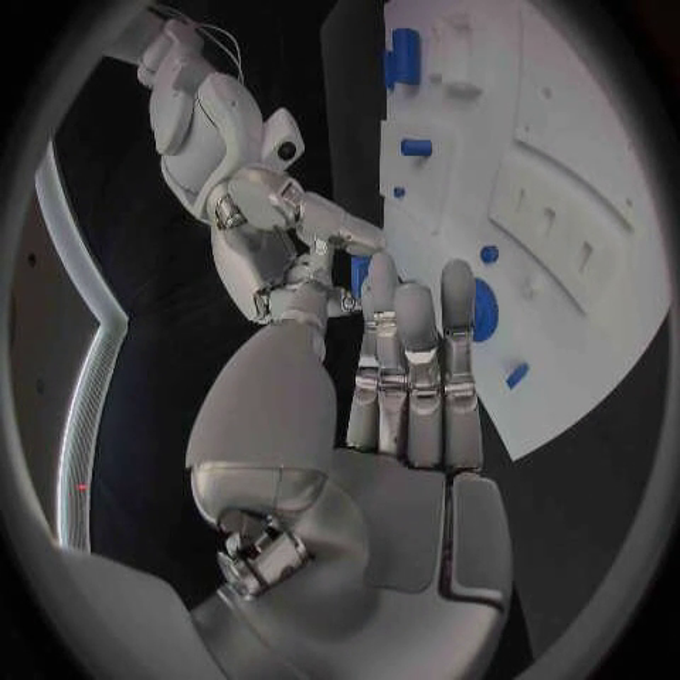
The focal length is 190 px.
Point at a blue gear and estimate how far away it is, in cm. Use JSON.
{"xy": [482, 309], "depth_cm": 17.1}
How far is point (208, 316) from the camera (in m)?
0.937
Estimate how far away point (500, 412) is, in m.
0.187
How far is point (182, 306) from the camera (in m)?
1.010
